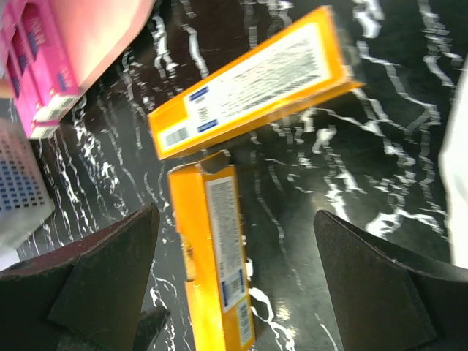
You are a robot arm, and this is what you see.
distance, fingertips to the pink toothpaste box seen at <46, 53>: 35.5 cm
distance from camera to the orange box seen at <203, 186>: 24.1 cm
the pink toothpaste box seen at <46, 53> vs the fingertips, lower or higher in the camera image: higher
